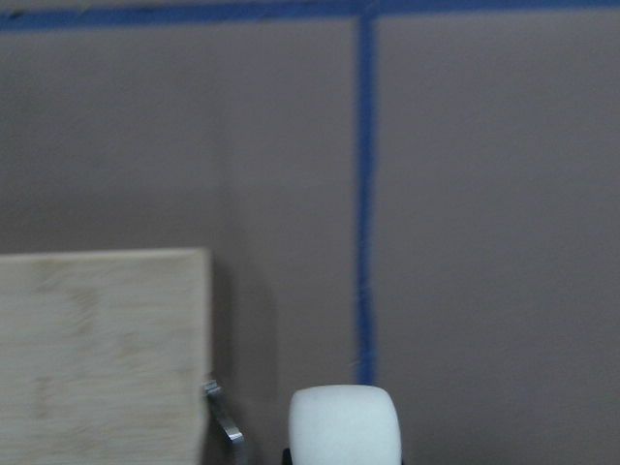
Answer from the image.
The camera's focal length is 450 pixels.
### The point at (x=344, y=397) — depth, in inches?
Approx. 5.6 in

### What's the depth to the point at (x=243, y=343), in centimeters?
Approx. 22.1 cm

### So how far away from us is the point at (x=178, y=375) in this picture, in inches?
Approx. 8.1 in

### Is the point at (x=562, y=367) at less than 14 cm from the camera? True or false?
False

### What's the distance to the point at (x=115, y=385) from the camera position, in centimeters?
Approx. 20.5 cm

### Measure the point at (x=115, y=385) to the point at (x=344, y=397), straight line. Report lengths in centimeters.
Approx. 11.8 cm

